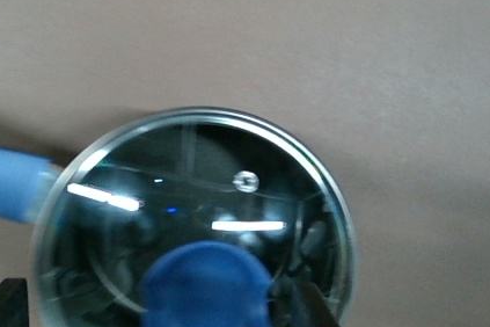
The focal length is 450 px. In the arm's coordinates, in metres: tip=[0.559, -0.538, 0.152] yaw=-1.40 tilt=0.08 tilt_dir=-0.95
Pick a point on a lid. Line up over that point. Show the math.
Lid: at (194, 205)
Spot straight below the gripper: (160, 280)
Error right in the picture ~ 0.019 m
Error up in the picture ~ 0.021 m
Picture right, in the arm's axes = (cos(yaw), sin(yaw)) = (cos(-1.40), sin(-1.40)) = (0.170, -0.985)
Picture up, in the arm's axes = (-sin(yaw), cos(yaw)) = (0.985, 0.170)
Move = error right * picture right + error up * picture up = 0.019 * (0.170, -0.985) + 0.021 * (0.985, 0.170) = (0.024, -0.015) m
New position = tip + move = (0.559, -0.538) + (0.024, -0.015) = (0.583, -0.553) m
Length of the move = sqrt(0.024**2 + (-0.015)**2) = 0.028 m
Already lined up (within 0.02 m)? 0.028 >= 0.02, so no
